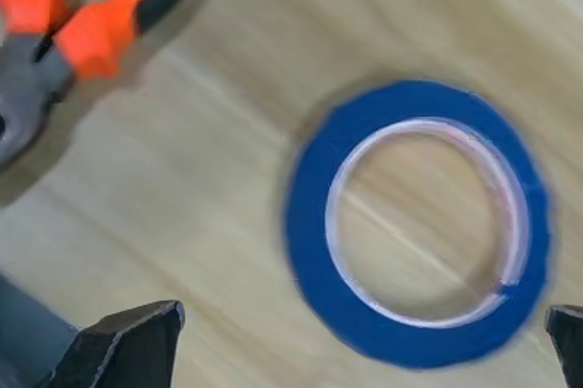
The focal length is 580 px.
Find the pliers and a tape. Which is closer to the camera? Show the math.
Pliers: at (67, 25), depth ≈ 17.8 cm
Tape: at (308, 235), depth ≈ 20.3 cm
Comparison: 17.8 < 20.3
Closer to the camera: pliers
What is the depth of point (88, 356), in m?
0.073
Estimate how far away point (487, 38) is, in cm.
22.3
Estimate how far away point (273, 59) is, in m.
0.206
